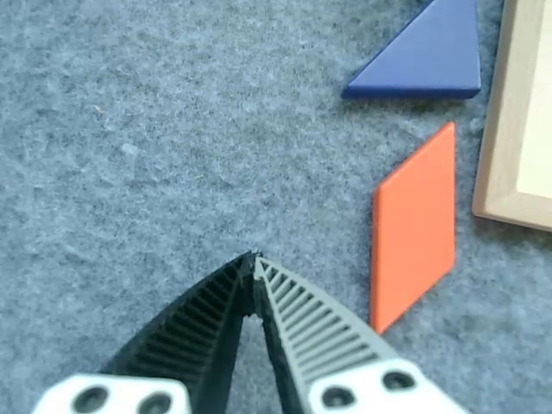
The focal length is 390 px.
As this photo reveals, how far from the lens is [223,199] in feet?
0.446

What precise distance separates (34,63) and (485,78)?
162 millimetres

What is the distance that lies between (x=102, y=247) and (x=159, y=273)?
0.022 meters

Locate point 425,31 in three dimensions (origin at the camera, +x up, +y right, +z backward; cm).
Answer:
(5.9, 5.0, -13.2)

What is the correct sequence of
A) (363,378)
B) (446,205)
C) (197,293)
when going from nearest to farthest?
(363,378), (197,293), (446,205)

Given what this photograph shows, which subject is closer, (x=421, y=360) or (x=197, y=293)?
(x=197, y=293)

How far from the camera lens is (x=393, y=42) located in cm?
13.1

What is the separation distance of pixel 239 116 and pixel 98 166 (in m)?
0.052

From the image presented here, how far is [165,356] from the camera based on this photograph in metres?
0.086

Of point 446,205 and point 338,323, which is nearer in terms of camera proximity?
point 338,323

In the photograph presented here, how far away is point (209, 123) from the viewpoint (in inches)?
5.44

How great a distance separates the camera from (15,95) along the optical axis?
13.9 cm

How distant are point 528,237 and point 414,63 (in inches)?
2.82

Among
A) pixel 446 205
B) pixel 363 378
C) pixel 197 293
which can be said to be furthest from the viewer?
pixel 446 205

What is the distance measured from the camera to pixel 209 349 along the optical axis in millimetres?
89

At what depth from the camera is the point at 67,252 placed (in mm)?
134

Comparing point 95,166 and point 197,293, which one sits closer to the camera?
point 197,293

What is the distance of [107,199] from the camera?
0.135m

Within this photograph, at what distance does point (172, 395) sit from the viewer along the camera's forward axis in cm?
7.1

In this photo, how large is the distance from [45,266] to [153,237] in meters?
0.038

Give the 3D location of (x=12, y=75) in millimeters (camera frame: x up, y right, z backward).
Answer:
(47, -94, -139)

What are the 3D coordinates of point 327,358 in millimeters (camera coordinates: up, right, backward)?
(-32, 11, -84)

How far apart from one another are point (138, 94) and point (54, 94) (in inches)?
1.17
